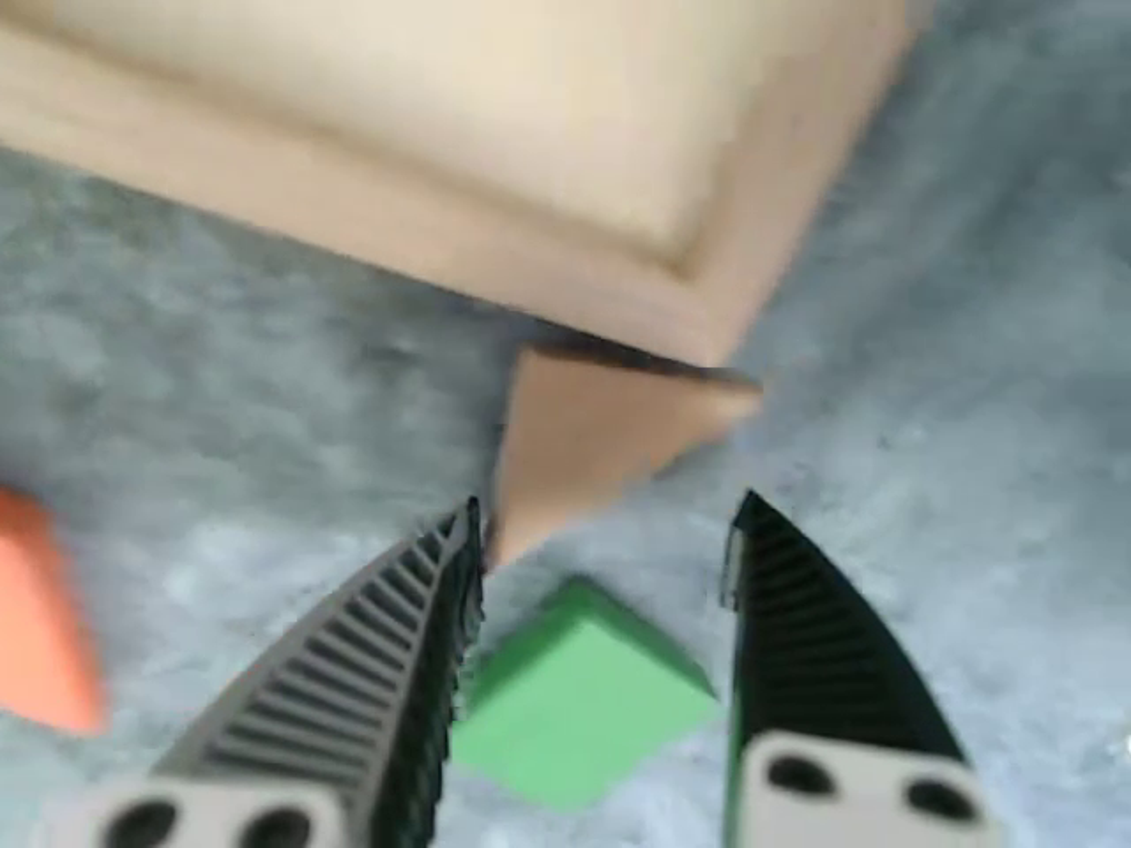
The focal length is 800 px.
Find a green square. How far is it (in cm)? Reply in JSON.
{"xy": [576, 698], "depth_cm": 13.6}
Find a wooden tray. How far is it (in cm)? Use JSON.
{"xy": [529, 159], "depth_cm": 10.5}
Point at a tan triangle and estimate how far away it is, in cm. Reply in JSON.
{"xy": [601, 433], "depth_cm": 11.8}
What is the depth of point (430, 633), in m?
0.101
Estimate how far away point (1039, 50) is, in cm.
11.1
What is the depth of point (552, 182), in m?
0.107
